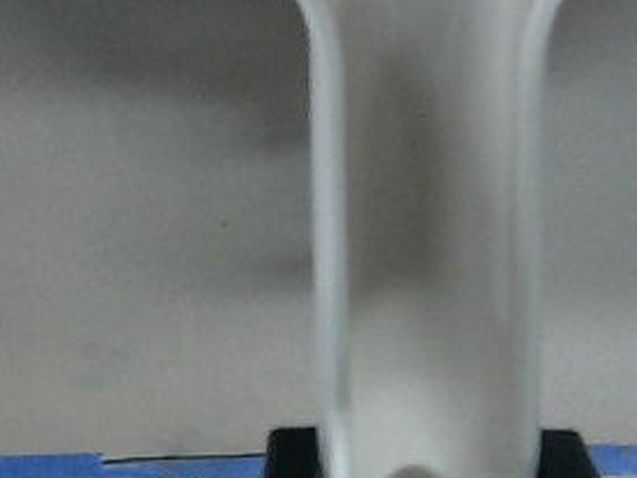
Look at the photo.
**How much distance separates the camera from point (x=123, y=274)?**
In this image, the depth of point (x=123, y=274) is roughly 24.2 centimetres.

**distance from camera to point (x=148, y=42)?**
Seen from the camera, point (x=148, y=42) lies at a depth of 22.2 centimetres.

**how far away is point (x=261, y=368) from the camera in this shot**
Relative to the camera, point (x=261, y=368) sits at a depth of 25.0 centimetres.

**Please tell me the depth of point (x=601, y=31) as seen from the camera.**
Relative to the camera, point (x=601, y=31) sits at a depth of 22.0 centimetres.

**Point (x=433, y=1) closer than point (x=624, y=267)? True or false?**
true

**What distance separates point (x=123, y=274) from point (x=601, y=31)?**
distance from point (x=123, y=274) to point (x=601, y=31) is roughly 11.7 centimetres

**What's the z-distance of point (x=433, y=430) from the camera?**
From the look of it, point (x=433, y=430) is 16.0 centimetres from the camera.

